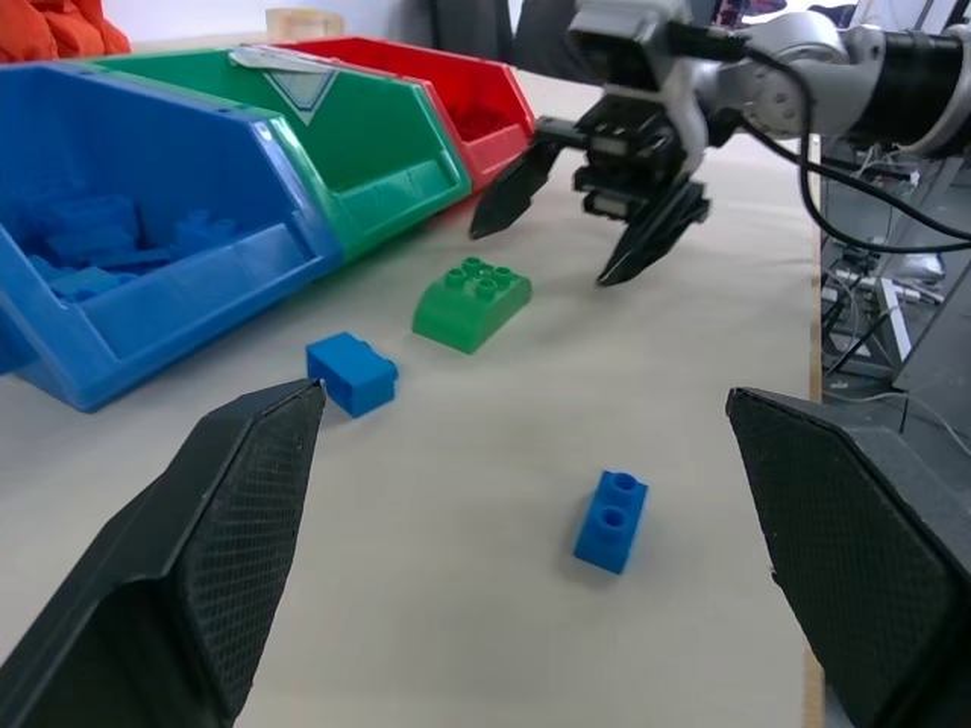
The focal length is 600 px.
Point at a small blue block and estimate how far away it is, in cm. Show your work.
Position in the image: (609, 530)
Endpoints: (588, 512), (637, 529)
Size in the image = √((637 - 588)² + (529 - 512)²) = 52 px
Actual size ≈ 1.5 cm
Distance from the camera = focal length · actual size / size in the image = 600 · 1.5 / 52 = 17.3 cm
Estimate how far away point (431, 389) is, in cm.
23.6
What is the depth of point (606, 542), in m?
0.170
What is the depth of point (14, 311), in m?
0.177
